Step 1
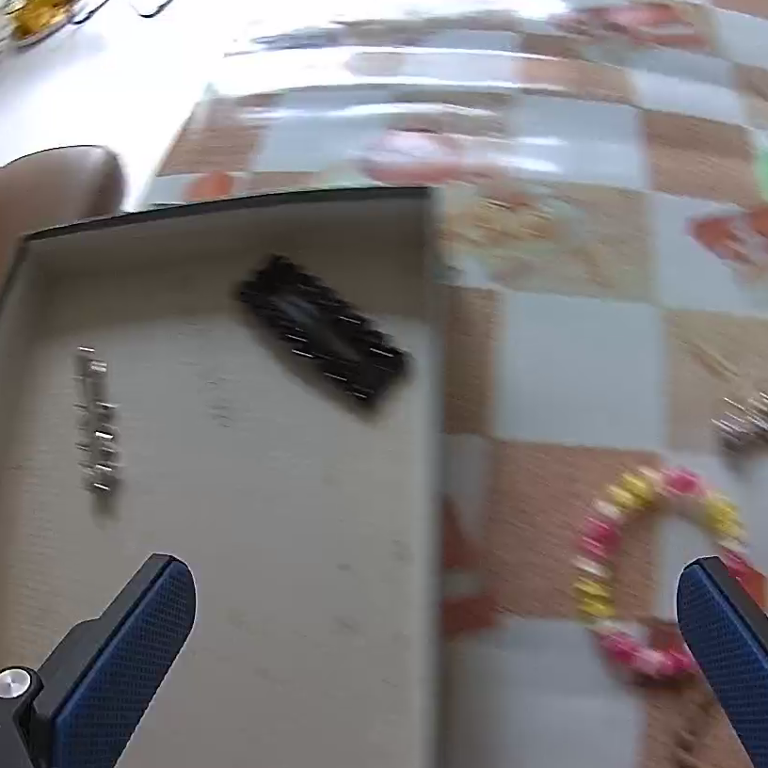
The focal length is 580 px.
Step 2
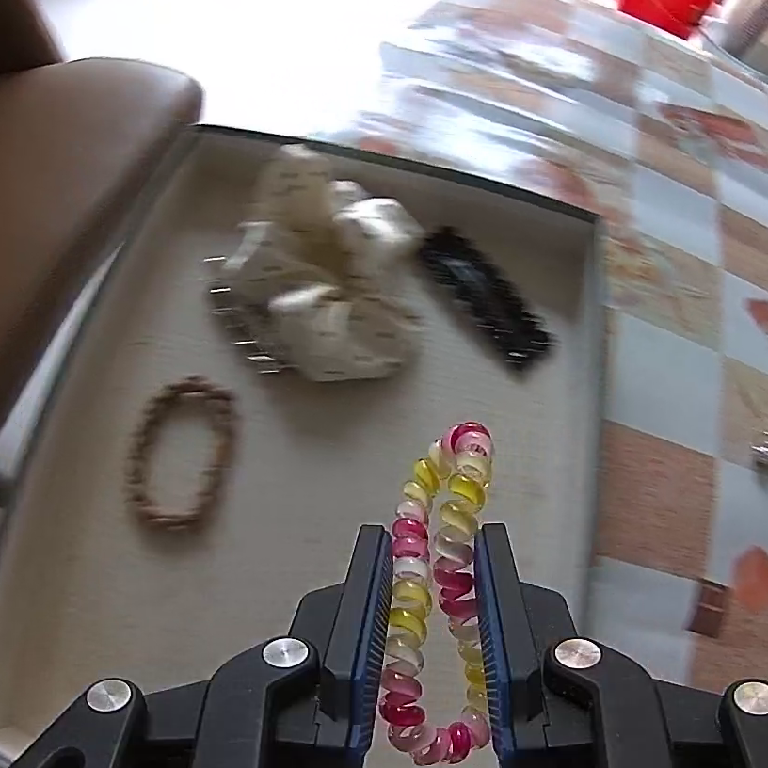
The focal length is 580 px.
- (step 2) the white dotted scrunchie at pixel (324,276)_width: 4 inches
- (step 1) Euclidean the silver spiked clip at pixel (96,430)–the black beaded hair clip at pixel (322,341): 4 inches
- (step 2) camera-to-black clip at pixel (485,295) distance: 10 inches
